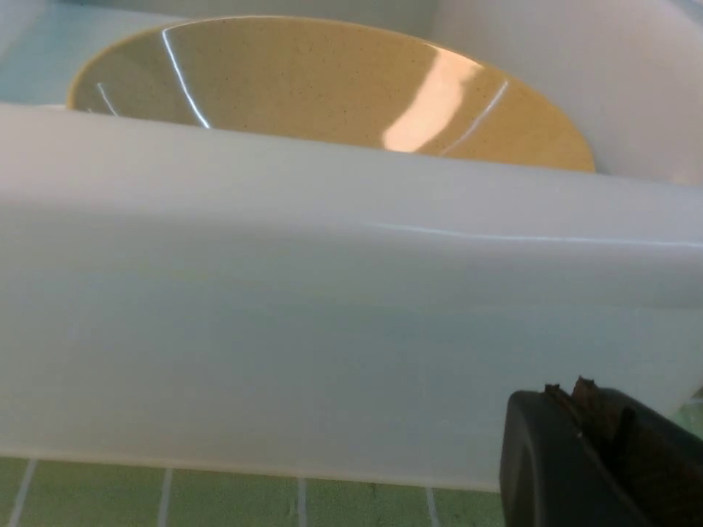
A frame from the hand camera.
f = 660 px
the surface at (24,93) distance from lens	16.3 in
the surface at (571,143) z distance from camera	11.8 in
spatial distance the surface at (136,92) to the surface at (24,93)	6.1 in
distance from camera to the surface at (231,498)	8.8 in
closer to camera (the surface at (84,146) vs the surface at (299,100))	the surface at (84,146)
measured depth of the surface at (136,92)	12.1 in
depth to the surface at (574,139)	11.8 in
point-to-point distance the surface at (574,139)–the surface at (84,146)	9.1 in
